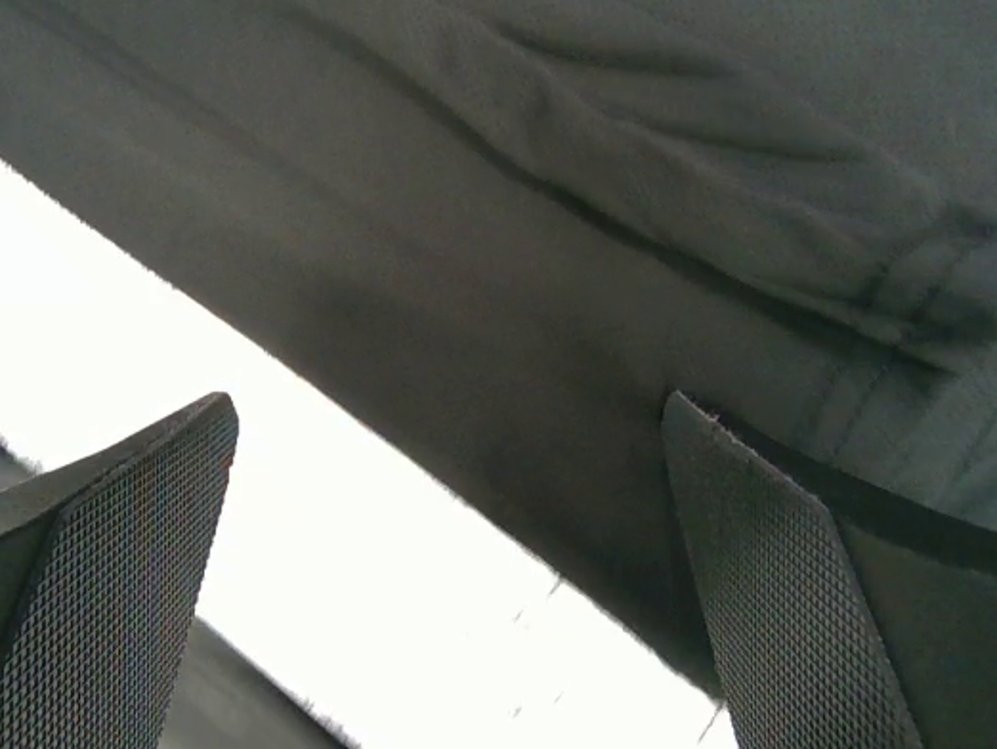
To align with the gripper, the black t-shirt at 608,75 must be shifted in the image frame to the left.
To place the table cover at 279,216 at the stitched hem at 917,402, the robot would have to move it horizontally to the right in the image.
The way the table cover at 279,216 must go, vertically in the frame, to land at the stitched hem at 917,402 is down.
